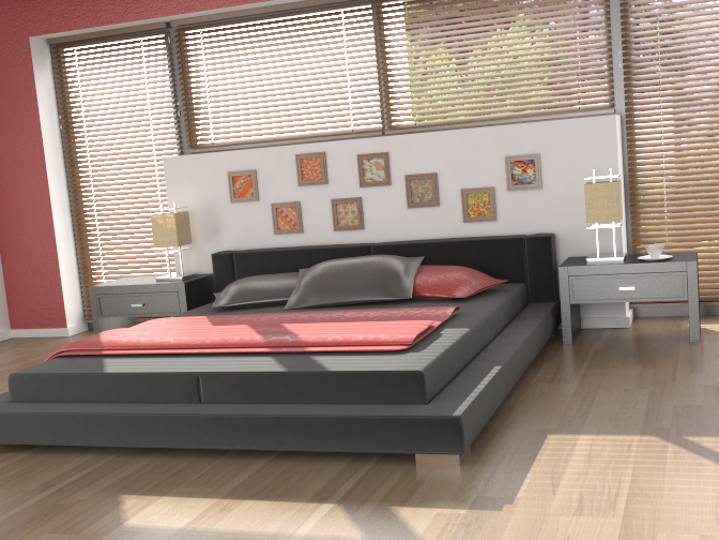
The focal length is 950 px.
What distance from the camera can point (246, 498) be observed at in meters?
3.15

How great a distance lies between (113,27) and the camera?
6.48 meters

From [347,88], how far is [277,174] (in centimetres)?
72

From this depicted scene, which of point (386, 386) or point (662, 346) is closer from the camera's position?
point (386, 386)

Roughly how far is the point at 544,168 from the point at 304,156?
1486 mm

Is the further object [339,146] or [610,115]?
[339,146]

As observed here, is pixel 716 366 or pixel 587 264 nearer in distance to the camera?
pixel 716 366

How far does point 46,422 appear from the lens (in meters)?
3.82

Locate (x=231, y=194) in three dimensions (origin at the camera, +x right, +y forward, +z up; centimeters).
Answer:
(-82, 612, 48)

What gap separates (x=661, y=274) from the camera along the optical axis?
191 inches

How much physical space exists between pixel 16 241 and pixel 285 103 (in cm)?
227

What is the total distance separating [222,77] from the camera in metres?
6.36

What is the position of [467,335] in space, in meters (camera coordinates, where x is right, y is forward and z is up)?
(0.46, 4.03, -0.28)

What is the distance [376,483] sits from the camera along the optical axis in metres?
3.18

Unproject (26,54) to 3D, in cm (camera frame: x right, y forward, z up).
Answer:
(-231, 663, 149)

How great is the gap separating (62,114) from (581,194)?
373 cm

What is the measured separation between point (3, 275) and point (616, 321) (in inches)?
172

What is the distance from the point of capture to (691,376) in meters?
4.19

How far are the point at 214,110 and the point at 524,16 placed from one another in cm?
215

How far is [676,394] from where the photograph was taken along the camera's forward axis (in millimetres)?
3919

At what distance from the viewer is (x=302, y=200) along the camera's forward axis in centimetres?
597

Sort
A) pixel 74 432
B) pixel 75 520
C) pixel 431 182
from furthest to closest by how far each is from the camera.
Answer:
1. pixel 431 182
2. pixel 74 432
3. pixel 75 520

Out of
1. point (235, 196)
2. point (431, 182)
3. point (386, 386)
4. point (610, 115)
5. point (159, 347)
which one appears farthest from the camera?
point (235, 196)
